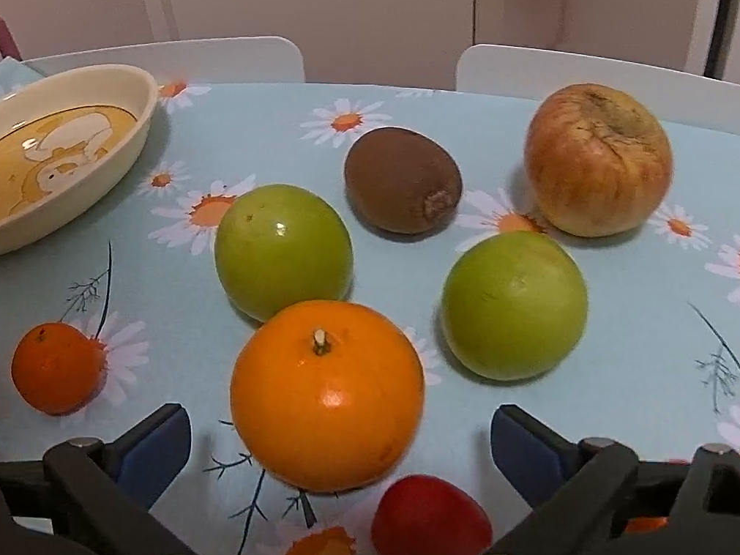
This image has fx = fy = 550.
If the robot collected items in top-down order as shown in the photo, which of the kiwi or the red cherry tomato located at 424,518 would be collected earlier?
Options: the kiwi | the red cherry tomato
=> the kiwi
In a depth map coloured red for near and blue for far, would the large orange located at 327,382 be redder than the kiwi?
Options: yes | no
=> yes
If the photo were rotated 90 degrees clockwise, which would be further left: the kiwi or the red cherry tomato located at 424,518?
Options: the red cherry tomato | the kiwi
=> the red cherry tomato
